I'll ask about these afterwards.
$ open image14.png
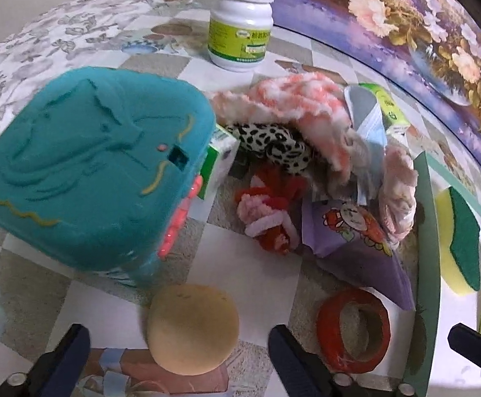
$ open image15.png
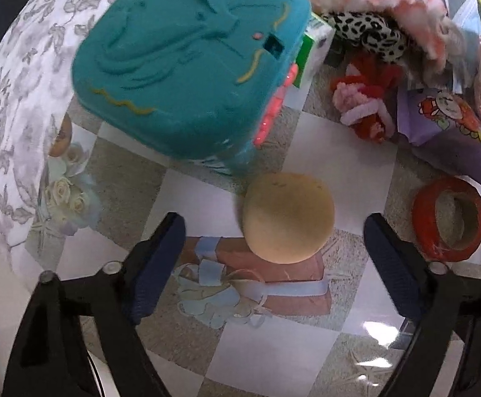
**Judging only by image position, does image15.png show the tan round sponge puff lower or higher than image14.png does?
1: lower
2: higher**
2

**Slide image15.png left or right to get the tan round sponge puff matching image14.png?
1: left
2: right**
1

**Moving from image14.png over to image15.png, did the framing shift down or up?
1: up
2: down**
2

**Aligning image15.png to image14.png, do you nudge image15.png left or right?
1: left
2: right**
1

